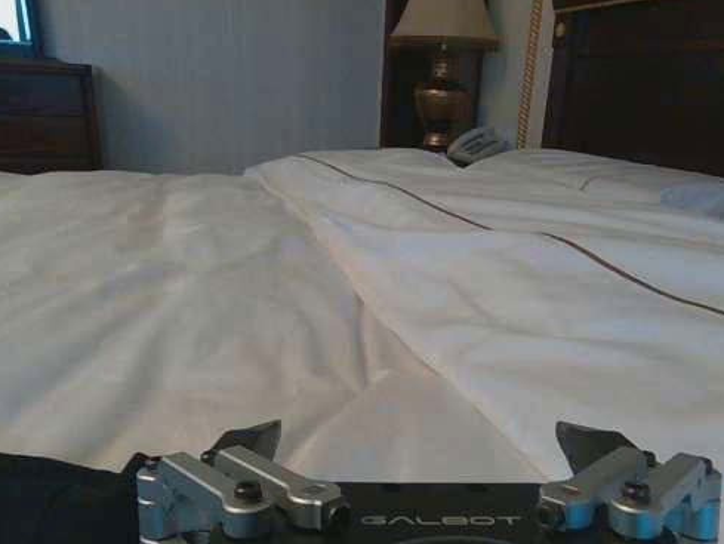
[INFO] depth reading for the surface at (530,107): 2.2 m.
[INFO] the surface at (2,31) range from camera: 2.9 m.
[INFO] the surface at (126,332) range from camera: 0.5 m.
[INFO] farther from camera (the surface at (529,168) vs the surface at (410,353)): The surface at (529,168).
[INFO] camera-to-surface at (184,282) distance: 0.7 m.
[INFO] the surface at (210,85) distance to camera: 3.3 m.
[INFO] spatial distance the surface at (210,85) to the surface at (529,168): 2.4 m.
